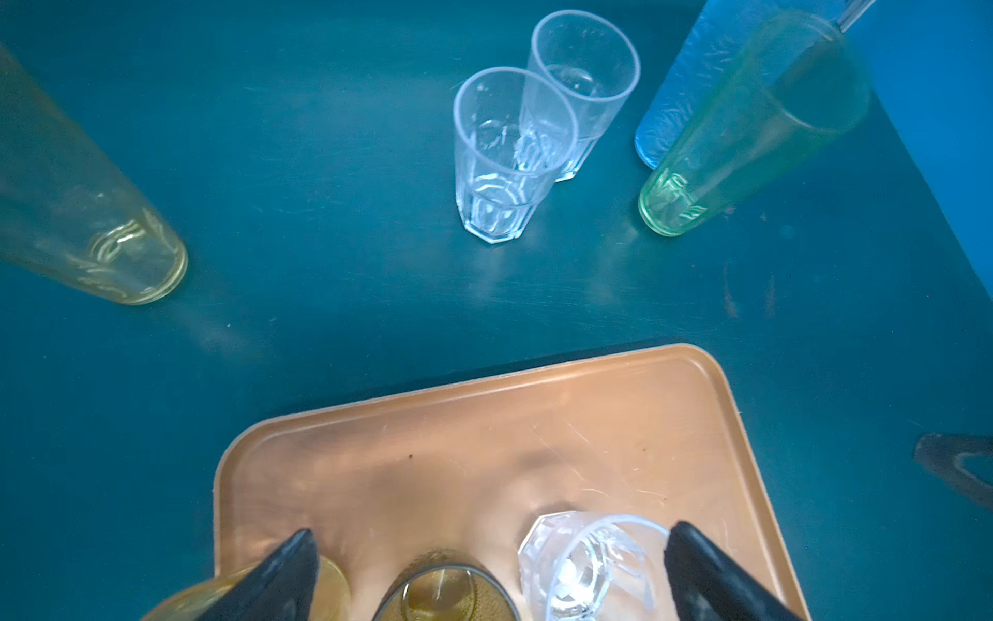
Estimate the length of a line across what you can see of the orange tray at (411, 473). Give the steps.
Real span ≈ 39.1 cm
Edge pixels: (214, 483), (761, 481)
Span in pixels = sqrt((761 - 214)^2 + (483 - 481)^2) = 547 px
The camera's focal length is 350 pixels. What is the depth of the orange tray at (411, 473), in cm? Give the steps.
Distance from the camera = focal length * real span / span in pixels = 350 * 39.1 / 547 = 25.0 cm
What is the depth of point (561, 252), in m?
0.312
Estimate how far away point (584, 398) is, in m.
0.275
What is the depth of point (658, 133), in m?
0.329
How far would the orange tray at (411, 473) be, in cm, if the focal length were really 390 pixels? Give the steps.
Distance from the camera = focal length * real span / span in pixels = 390 * 39.1 / 547 = 27.9 cm
